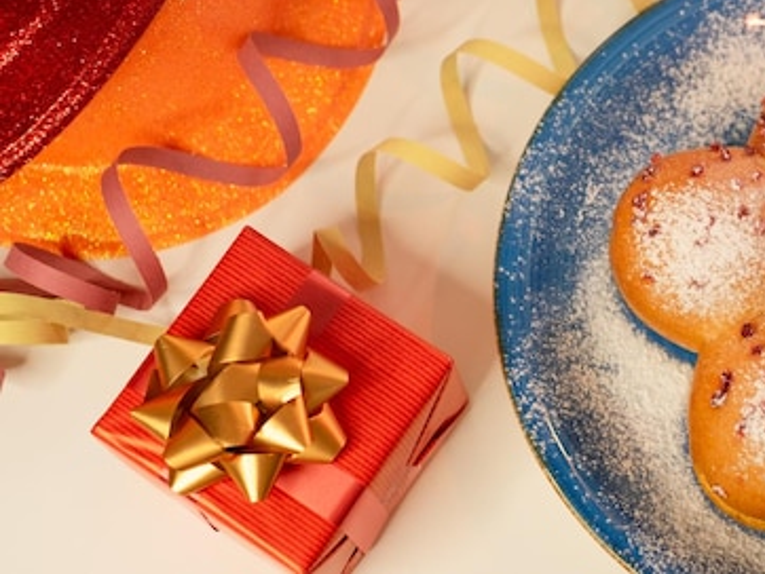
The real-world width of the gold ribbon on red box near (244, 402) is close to 0.067 m.
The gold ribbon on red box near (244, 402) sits 0.699 m from the camera.
